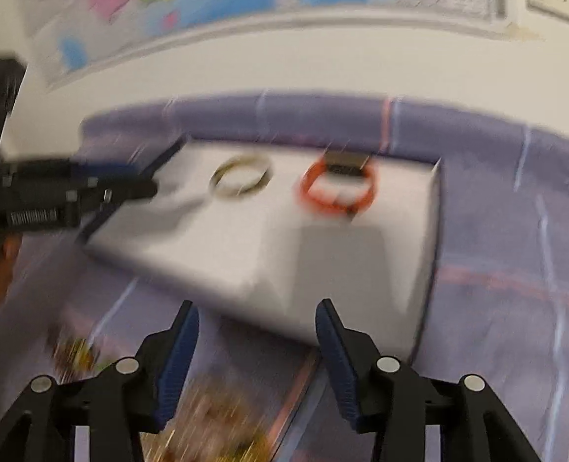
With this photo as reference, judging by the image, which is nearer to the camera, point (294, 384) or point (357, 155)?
point (294, 384)

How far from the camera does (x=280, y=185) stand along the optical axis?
29.4 cm

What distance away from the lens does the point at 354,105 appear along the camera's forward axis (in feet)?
1.079

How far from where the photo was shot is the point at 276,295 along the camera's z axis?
209mm

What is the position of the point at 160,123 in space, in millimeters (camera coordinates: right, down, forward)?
(-207, -184, 459)

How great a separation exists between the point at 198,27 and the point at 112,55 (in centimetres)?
21.4

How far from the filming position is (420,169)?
255 millimetres

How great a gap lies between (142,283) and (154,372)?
0.602ft

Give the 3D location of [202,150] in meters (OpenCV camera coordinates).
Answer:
(-0.100, -0.099, 0.355)

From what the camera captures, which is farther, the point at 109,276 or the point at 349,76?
the point at 349,76

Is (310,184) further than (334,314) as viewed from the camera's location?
Yes

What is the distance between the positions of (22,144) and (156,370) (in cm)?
141.9

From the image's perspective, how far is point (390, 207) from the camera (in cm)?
25.1

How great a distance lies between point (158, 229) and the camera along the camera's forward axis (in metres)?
0.280

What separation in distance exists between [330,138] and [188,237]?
0.211m

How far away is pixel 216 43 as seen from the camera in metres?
0.351

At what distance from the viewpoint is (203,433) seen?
5.68 inches

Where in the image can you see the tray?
(202, 239)
